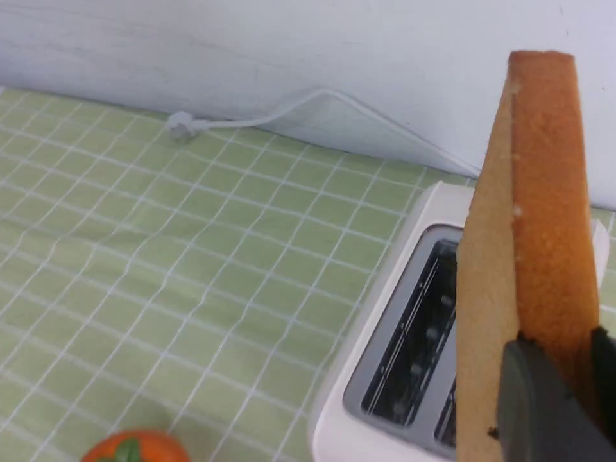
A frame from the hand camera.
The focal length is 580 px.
**Question:** I'd like the distance from the camera to the surface at <120, 67>.
**Answer:** 74.3 cm

**Question:** Given the surface at <155, 55> and the surface at <207, 328>, return the one closer to the camera.
**Answer:** The surface at <207, 328>

**Question:** how much further is the surface at <360, 32> than the surface at <441, 270> from the cam
**Answer:** 17.0 cm

**Question:** Does the surface at <396, 430> lie beyond 20 cm of the camera? (yes/no)
**Answer:** Yes

**Question:** How far away from the viewer does the surface at <48, 317> sit?
**Answer:** 61.2 cm

**Question:** Calculate the distance from the surface at <48, 317> to the surface at <120, 67>.
**Answer:** 32.2 cm

